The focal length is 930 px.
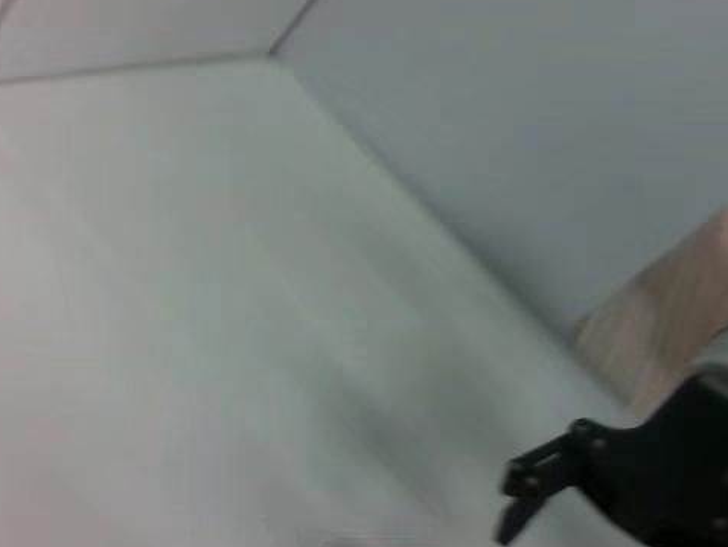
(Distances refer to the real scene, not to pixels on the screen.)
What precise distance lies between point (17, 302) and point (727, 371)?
359mm

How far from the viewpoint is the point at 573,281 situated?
82.9cm

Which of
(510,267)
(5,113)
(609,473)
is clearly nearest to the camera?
(609,473)

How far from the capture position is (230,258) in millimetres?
598

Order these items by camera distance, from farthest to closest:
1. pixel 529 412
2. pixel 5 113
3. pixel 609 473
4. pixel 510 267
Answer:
pixel 510 267 → pixel 529 412 → pixel 5 113 → pixel 609 473

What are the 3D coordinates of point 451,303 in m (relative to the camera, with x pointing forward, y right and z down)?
(0.747, 0.070, 0.025)

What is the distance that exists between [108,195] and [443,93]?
352mm

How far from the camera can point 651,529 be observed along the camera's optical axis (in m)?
0.405

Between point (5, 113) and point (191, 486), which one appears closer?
point (191, 486)

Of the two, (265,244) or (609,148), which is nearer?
(265,244)

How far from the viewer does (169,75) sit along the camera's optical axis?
70.9 centimetres

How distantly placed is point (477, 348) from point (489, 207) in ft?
0.523

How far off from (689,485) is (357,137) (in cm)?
50.8

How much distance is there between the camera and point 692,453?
0.435 m

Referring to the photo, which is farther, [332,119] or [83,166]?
[332,119]

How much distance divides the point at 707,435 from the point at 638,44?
39.0 centimetres

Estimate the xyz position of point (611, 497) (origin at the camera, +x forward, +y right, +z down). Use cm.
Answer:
(41.8, 11.0, 10.0)

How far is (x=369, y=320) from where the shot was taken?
2.147ft

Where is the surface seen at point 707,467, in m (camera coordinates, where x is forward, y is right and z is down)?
(0.429, 0.156, 0.088)

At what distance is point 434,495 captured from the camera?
22.26 inches

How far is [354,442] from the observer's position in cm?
55.1

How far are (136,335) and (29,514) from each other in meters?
0.131

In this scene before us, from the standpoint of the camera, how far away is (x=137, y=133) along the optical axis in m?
0.629
